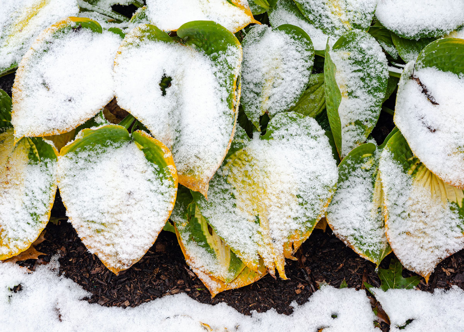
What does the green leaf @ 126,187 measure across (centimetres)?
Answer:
14.3cm
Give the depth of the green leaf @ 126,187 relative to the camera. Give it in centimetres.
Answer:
61.1cm
